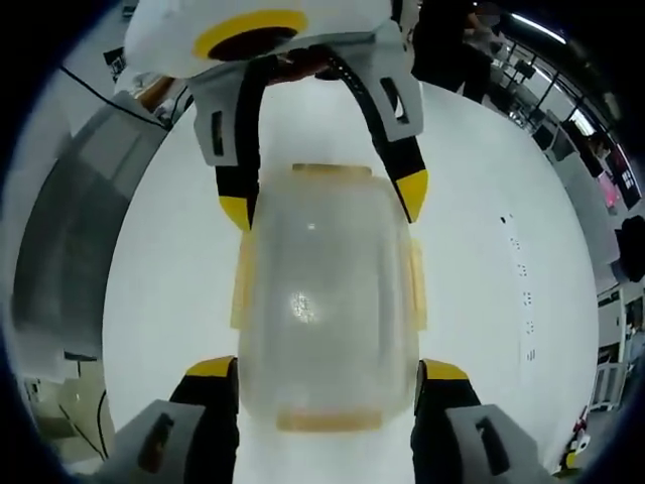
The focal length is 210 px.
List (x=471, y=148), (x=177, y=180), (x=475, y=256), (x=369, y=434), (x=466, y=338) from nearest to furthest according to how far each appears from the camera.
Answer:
1. (x=369, y=434)
2. (x=466, y=338)
3. (x=475, y=256)
4. (x=177, y=180)
5. (x=471, y=148)

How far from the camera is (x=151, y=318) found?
0.173 m

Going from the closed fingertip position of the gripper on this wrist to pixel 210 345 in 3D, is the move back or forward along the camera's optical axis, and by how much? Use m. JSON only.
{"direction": "forward", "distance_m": 0.043}

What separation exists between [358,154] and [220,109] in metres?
0.213

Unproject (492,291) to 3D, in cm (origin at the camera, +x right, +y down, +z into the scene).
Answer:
(20.7, 4.3, 19.9)

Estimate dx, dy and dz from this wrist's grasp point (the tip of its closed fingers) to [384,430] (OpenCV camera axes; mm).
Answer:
(46, 111, 19)

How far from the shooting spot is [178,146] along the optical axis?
26.7 centimetres

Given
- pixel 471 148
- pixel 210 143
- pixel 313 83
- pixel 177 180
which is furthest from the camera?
pixel 313 83

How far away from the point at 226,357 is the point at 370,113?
0.149 meters

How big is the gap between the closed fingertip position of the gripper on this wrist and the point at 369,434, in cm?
11.5

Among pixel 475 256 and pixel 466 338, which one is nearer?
pixel 466 338

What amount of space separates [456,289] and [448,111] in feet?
1.427

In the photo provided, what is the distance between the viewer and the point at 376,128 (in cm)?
9.4

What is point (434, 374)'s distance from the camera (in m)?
0.078

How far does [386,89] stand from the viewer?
7.6 centimetres

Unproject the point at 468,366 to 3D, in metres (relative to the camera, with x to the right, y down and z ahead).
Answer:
(0.156, 0.119, 0.169)

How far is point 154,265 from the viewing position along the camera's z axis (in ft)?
0.637

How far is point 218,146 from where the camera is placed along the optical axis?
10.1cm

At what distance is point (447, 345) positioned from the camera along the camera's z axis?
7.01 inches

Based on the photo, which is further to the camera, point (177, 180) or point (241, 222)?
point (177, 180)

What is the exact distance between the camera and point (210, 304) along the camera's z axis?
185 millimetres

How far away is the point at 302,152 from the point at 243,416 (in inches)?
12.31

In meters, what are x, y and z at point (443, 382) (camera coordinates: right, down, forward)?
(0.053, 0.055, 0.070)

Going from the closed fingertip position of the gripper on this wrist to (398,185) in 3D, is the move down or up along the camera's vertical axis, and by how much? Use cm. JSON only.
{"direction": "up", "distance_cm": 9.8}

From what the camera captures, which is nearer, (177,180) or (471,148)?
(177,180)

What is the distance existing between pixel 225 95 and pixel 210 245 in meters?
0.165

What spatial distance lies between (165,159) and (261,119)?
17.9 cm
